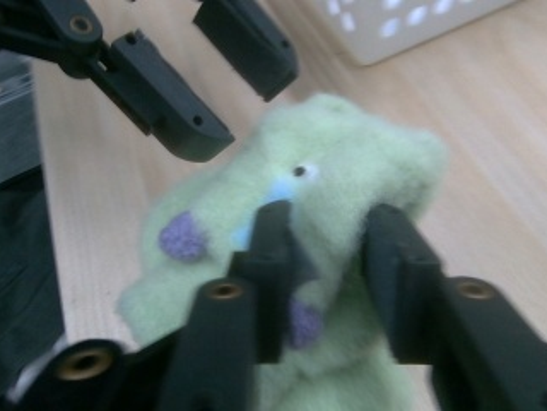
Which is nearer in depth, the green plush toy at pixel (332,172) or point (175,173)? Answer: the green plush toy at pixel (332,172)
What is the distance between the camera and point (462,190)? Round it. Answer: 15 cm
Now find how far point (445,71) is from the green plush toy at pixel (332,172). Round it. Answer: 13 cm
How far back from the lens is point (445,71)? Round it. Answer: 18 cm
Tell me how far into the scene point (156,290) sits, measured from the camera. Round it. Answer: 10 cm
